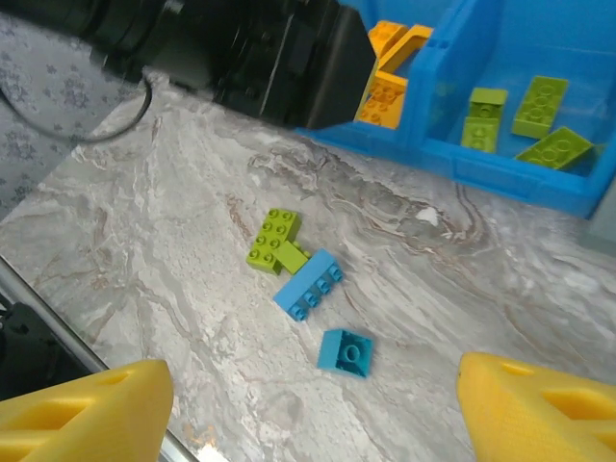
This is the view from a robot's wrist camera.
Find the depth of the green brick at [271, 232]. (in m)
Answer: 0.378
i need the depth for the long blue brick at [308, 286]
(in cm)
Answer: 32.5
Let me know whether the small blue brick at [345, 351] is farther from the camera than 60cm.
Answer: No
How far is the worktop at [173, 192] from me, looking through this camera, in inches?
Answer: 18.5
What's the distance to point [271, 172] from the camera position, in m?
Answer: 0.443
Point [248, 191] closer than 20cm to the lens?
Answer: No
